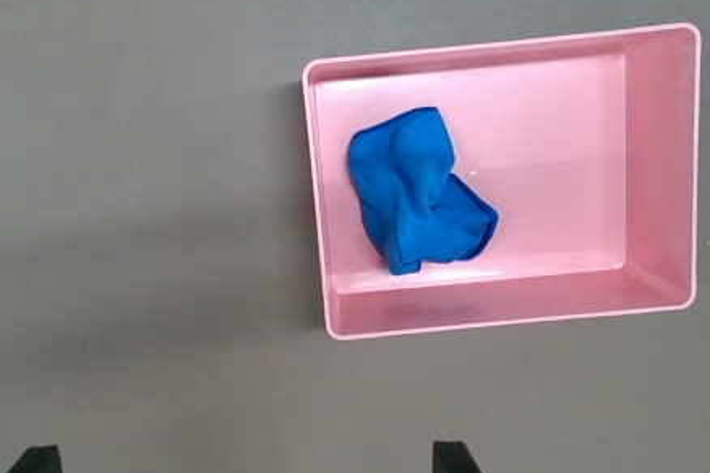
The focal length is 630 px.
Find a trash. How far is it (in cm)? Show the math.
Position in the image: (415, 190)
Edges: (389, 120), (448, 261)
Apparent size = sqrt((448 - 389)^2 + (261 - 120)^2) = 153 px
True size: about 14.5 cm
Depth = focal length * true size / apparent size = 630 * 14.5 / 153 = 59.7 cm
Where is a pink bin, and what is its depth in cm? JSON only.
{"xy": [662, 175], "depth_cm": 55.7}
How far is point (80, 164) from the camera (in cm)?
62.1
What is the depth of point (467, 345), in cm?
64.6
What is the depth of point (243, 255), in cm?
63.4
